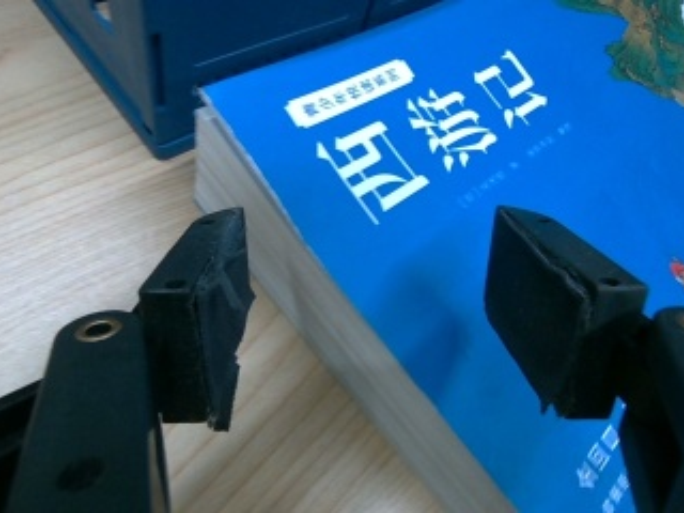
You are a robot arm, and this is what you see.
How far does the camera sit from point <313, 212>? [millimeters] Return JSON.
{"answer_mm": 103}
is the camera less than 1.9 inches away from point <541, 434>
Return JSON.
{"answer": false}
